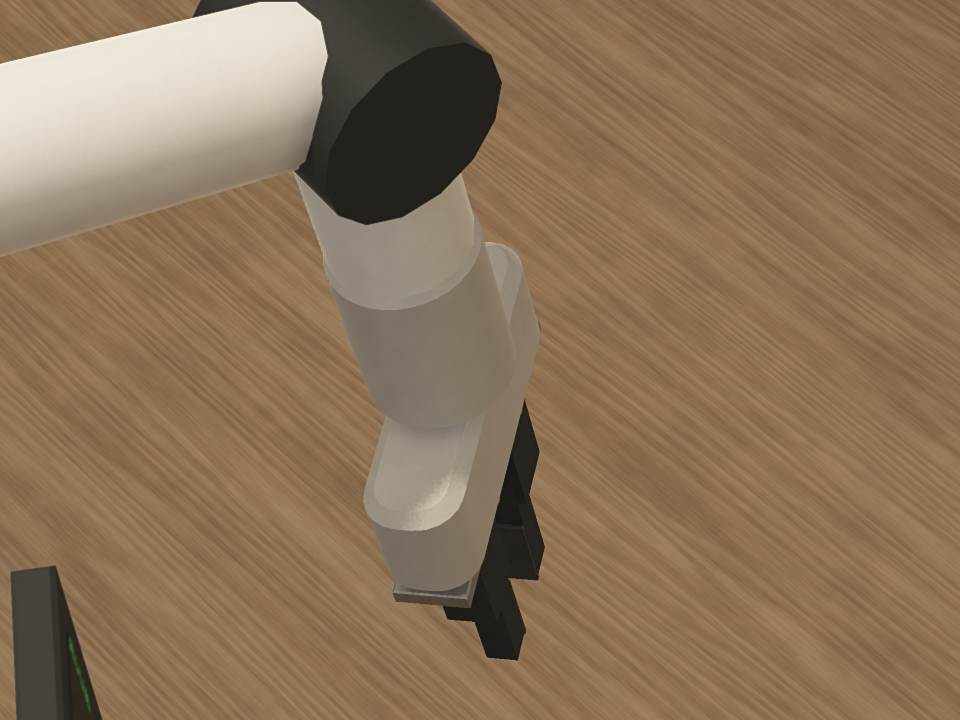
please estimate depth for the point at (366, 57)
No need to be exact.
664 millimeters.
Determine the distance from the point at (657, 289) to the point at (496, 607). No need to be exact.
The distance is about 1452 millimeters.
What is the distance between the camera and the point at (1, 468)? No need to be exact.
About 2196 millimeters.
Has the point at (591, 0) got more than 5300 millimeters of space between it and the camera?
No
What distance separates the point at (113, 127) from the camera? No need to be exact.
625 millimeters or so.
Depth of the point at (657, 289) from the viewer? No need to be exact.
Depth: 2284 millimeters.
